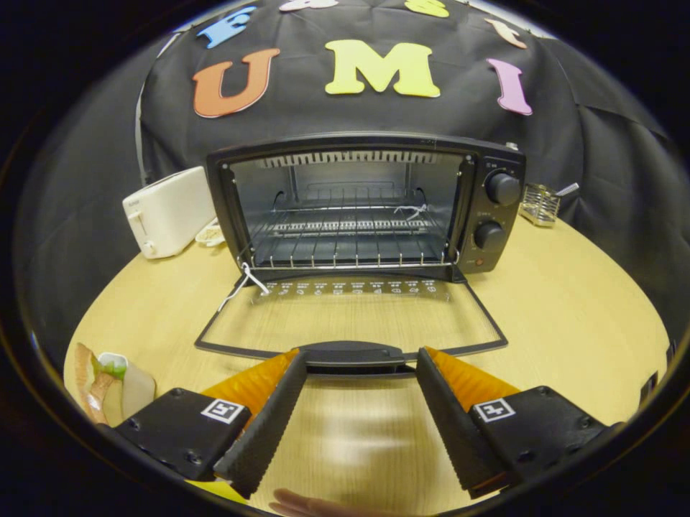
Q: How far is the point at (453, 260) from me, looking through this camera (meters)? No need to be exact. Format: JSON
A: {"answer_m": 0.25}
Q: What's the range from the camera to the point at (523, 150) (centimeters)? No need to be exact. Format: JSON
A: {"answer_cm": 56}
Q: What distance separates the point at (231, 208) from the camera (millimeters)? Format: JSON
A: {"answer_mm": 233}
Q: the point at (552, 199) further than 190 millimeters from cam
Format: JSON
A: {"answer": true}
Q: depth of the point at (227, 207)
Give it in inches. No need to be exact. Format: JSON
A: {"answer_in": 9}
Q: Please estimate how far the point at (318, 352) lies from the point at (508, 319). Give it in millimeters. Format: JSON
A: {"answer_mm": 211}
